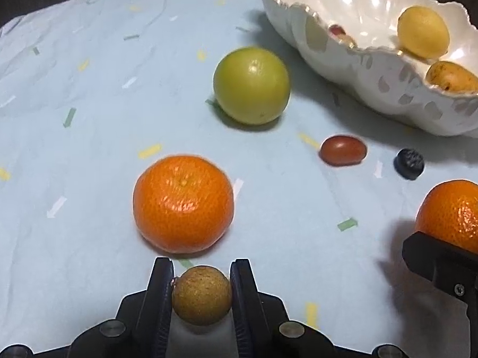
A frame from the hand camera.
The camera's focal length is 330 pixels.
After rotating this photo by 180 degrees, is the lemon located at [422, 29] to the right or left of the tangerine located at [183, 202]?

Left

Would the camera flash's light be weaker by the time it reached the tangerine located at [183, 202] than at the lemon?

No

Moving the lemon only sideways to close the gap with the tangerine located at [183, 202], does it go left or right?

Left

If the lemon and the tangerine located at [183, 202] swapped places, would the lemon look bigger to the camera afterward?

Yes

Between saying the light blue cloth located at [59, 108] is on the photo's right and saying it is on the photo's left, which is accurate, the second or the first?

The second

